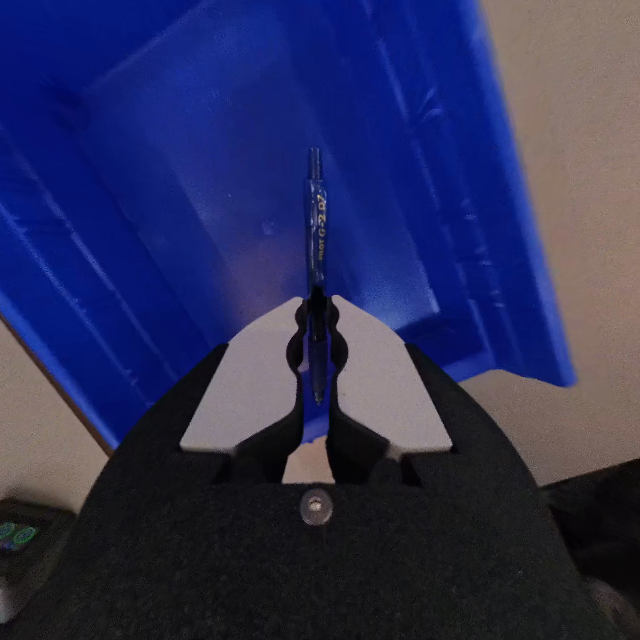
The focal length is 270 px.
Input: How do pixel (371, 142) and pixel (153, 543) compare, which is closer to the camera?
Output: pixel (153, 543)
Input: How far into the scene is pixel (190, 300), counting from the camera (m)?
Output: 0.218 metres
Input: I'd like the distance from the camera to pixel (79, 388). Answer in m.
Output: 0.130 metres
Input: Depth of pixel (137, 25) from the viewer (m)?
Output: 0.159 metres
